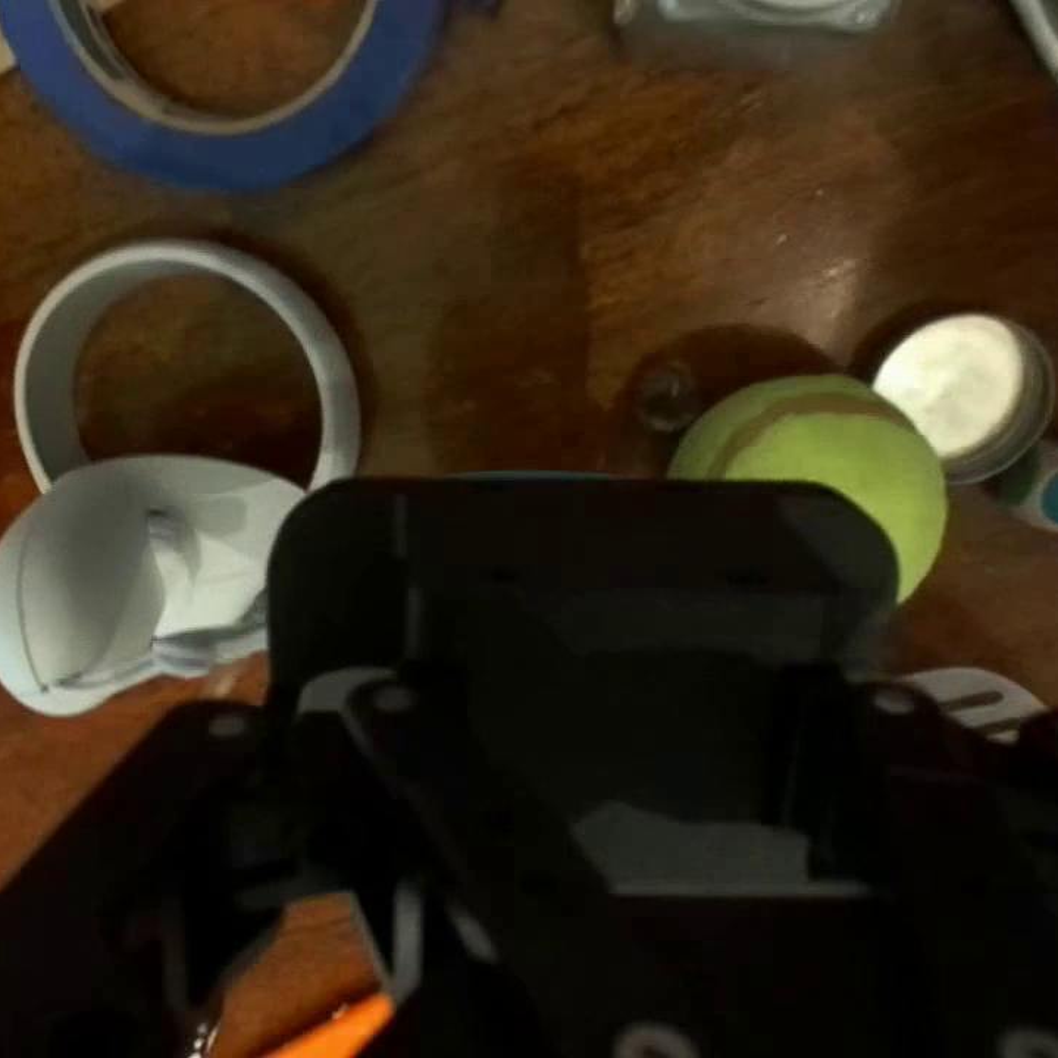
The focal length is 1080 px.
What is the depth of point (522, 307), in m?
0.288
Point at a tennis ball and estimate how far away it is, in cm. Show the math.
Position in the image: (807, 428)
Edge pixels: (718, 404), (944, 527)
Size in the image = √((944 - 718)² + (527 - 404)²) = 257 px
Real size ≈ 5.5 cm
Depth = focal length · real size / size in the image = 1080 · 5.5 / 257 = 23.1 cm
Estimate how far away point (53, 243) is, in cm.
30.0
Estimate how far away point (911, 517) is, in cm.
22.4
